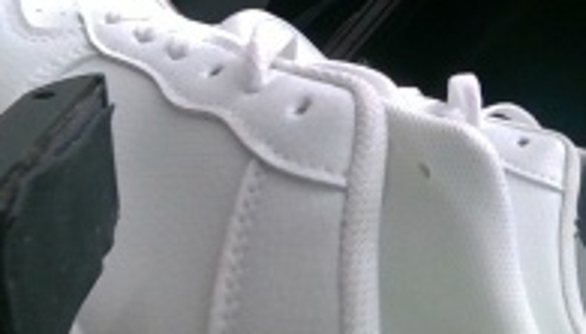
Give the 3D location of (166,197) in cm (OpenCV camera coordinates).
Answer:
(-2.5, 0.6, 13.2)

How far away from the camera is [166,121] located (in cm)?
14.2

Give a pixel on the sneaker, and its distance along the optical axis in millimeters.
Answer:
(305,275), 116 millimeters

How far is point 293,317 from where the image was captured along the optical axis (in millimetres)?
115

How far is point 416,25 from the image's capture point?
1.437 m

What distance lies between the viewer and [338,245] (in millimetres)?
115

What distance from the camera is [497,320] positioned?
0.154 metres

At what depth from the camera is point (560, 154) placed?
7.78 inches

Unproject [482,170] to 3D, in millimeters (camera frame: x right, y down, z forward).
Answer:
(46, 1, 159)

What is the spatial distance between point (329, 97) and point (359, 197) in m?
0.023

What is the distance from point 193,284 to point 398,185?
0.203ft

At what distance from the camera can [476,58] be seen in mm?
1362

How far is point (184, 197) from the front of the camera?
13.5 centimetres

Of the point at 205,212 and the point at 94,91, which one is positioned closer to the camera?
the point at 94,91

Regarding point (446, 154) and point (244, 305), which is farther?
point (446, 154)

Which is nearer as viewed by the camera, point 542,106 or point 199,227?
point 199,227

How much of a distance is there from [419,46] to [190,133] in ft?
4.450

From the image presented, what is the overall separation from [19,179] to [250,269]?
0.052m
